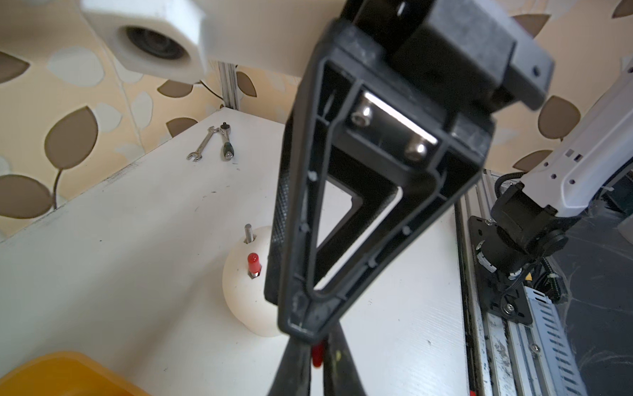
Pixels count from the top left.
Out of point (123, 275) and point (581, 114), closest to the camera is point (123, 275).
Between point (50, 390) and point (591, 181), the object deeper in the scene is point (591, 181).
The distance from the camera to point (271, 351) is 0.31 meters.
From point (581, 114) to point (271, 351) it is 0.75 meters.
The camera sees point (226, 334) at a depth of 0.32 meters.
